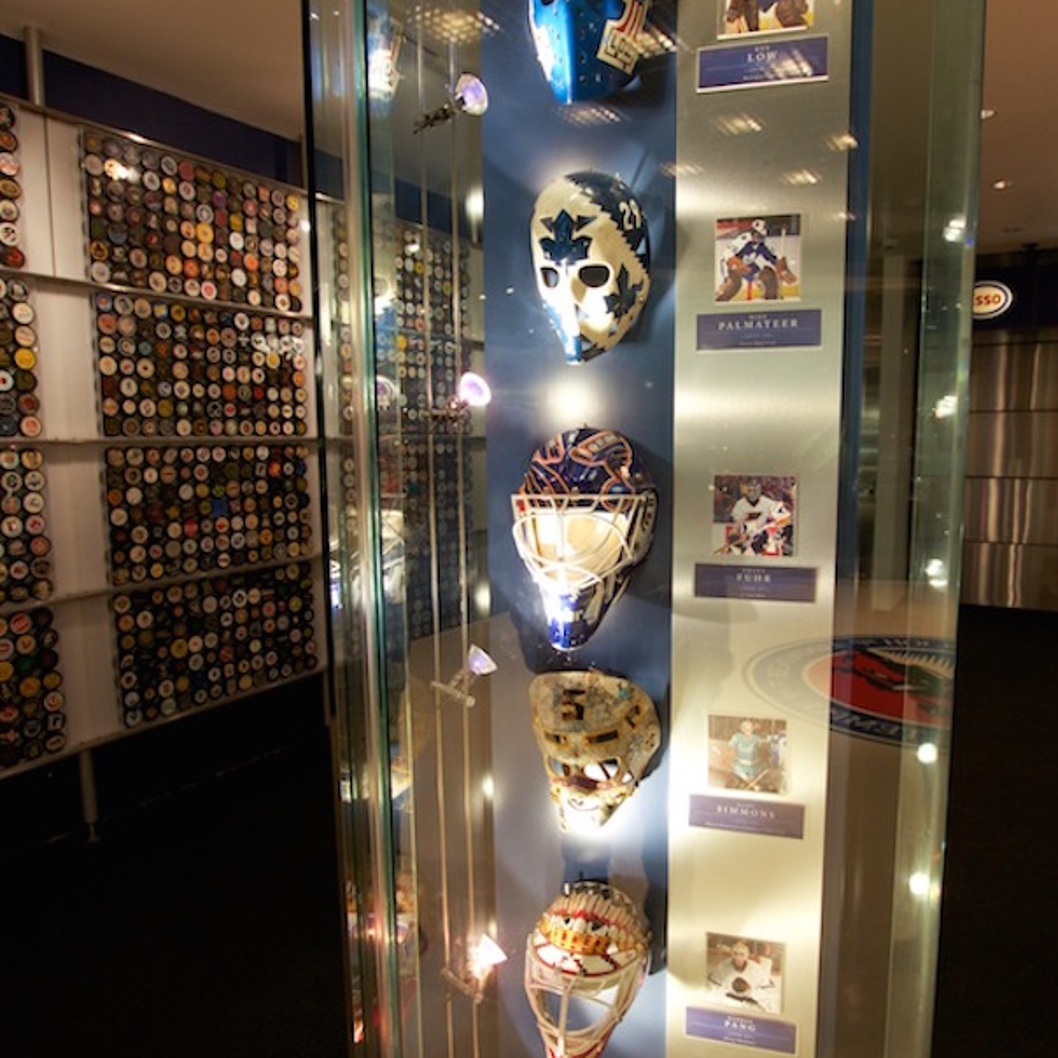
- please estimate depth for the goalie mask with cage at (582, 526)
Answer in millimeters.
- 1351 millimeters.
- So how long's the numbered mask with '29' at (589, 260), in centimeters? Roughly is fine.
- 25 centimeters.
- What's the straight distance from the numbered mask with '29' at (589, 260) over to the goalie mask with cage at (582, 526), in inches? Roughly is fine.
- 14 inches.
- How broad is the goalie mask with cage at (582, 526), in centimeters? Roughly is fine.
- 19 centimeters.
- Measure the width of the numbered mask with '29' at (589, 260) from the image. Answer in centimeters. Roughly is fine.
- 16 centimeters.
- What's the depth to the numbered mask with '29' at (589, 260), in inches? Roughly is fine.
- 52 inches.
